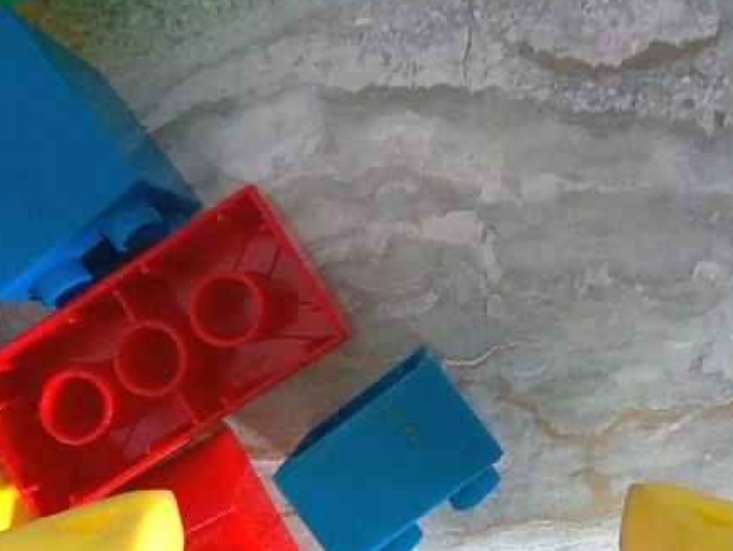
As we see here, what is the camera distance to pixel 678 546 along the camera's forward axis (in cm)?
7.4

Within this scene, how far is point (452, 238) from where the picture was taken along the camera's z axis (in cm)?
13.4

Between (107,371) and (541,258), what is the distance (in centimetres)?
8.5

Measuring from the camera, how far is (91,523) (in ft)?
0.264

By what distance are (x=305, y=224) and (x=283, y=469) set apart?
5.2 cm

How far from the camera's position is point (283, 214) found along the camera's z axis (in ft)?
0.450

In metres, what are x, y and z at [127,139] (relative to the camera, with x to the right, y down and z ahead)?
(-0.042, -0.024, 0.118)

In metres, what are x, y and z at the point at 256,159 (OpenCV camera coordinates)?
(-0.023, -0.024, 0.138)

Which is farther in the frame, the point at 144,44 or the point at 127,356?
the point at 144,44

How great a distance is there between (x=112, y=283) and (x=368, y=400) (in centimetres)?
4.9

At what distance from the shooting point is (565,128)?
133 millimetres

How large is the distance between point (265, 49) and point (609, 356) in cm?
9.4

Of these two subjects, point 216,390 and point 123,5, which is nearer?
point 216,390

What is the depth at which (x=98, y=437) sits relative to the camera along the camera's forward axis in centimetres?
11.9

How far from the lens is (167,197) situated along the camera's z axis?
122 millimetres

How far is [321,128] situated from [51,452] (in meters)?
0.080

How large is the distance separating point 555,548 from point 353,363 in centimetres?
5.5

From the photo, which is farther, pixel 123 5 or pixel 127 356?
pixel 123 5

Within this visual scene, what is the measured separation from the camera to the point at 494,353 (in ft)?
0.435

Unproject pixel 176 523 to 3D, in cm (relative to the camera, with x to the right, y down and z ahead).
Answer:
(-2.7, 3.5, 9.3)

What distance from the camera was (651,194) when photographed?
13.1 cm
